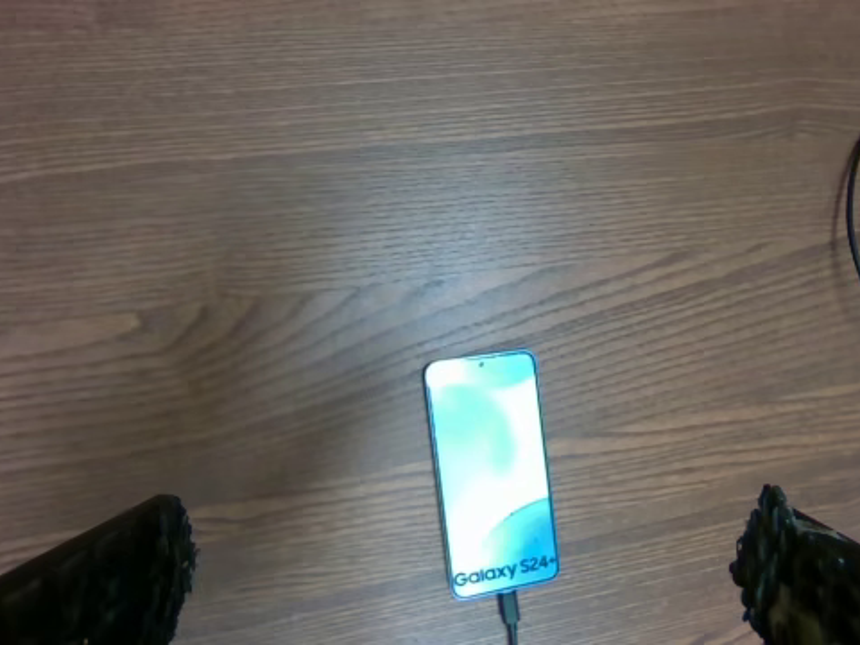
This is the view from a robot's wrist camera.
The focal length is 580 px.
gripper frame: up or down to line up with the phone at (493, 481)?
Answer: down
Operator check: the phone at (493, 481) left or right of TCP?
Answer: right
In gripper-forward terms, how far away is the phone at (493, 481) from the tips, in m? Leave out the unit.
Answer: 0.233
